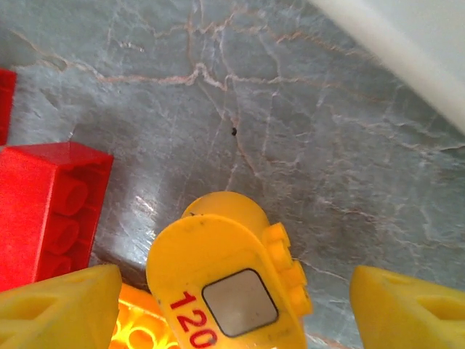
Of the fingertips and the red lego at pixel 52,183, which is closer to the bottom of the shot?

The fingertips are nearer the bottom of the shot than the red lego at pixel 52,183.

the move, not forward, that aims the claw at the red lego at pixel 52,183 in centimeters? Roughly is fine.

The horizontal and vertical correction to target the red lego at pixel 52,183 is 6cm left and 3cm up.

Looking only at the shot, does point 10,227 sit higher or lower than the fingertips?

Point 10,227 is higher in the shot.

